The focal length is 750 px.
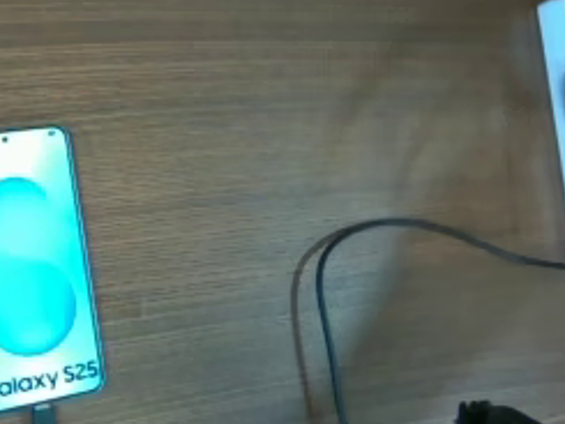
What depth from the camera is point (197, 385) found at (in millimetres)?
435

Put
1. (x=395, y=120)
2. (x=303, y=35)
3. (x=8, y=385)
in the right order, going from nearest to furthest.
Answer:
1. (x=8, y=385)
2. (x=303, y=35)
3. (x=395, y=120)

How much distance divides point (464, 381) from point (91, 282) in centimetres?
26.9

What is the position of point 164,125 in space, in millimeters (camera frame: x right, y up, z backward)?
(-70, 51, -437)

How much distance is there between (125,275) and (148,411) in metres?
0.08

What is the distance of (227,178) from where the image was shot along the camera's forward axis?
0.46 m

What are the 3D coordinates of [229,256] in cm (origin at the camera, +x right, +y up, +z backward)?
(-3.3, -2.7, -45.2)

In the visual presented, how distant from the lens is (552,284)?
585 mm

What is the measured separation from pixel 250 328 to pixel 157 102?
0.476 feet

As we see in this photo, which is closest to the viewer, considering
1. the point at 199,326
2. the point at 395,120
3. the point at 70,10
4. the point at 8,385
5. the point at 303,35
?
the point at 8,385

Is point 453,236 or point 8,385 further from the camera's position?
point 453,236

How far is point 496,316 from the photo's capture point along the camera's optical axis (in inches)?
21.88

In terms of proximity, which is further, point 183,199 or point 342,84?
point 342,84

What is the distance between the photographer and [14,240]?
377mm

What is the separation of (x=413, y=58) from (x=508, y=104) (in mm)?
87

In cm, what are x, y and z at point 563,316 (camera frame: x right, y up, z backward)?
(19.4, -7.4, -58.8)

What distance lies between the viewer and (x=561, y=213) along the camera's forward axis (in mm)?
596

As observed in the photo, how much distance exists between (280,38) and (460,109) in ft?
0.48

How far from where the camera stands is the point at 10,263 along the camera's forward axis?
1.230 ft

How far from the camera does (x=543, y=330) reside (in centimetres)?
57.6

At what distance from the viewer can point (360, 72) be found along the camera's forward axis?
20.24 inches

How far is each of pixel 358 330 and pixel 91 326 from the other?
0.18 meters

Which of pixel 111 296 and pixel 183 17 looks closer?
pixel 111 296
